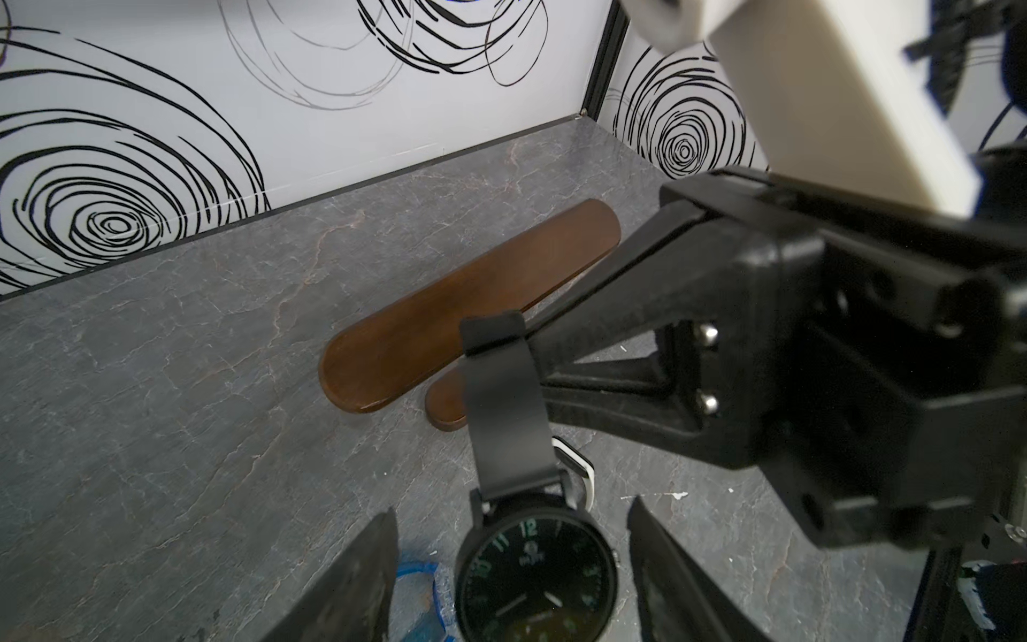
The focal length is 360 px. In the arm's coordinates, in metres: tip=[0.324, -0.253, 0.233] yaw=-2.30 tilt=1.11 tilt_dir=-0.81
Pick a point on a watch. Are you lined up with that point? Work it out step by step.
Watch: pixel (536, 568)
Spot straight below the gripper: (510, 527)
Offset right in the image ≈ 0.003 m
Offset up in the image ≈ -0.009 m
Image right, in the arm's axes = (cos(yaw), sin(yaw)) = (cos(-2.30), sin(-2.30)) = (-0.666, -0.746)
Image up, in the arm's axes = (-sin(yaw), cos(yaw)) = (0.746, -0.666)
Move = offset right × image right + offset up × image up = 0.003 × (-0.666, -0.746) + (-0.009) × (0.746, -0.666) = (-0.009, 0.004) m
Target = tip + move = (0.324, -0.253) + (-0.009, 0.004) = (0.315, -0.249) m
Distance to move = √((-0.009)² + 0.004²) = 0.010 m
Lined up (within 0.02 m)? 0.010 < 0.02, so yes
